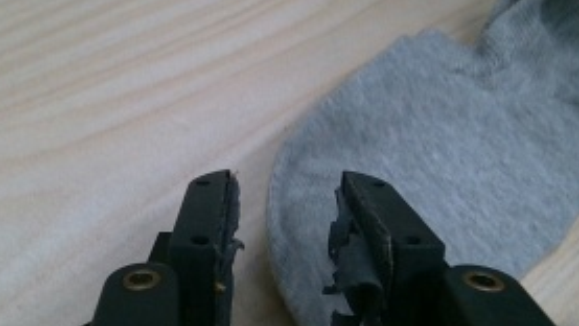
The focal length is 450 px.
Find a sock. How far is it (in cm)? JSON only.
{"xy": [496, 126], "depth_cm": 13.8}
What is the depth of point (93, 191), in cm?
12.5
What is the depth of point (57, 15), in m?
0.153
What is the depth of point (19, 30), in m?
0.148
